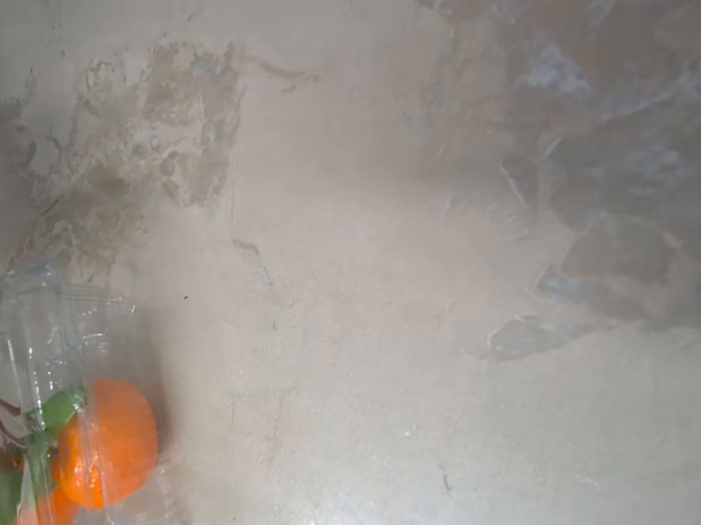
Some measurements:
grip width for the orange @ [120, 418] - 5.1 cm
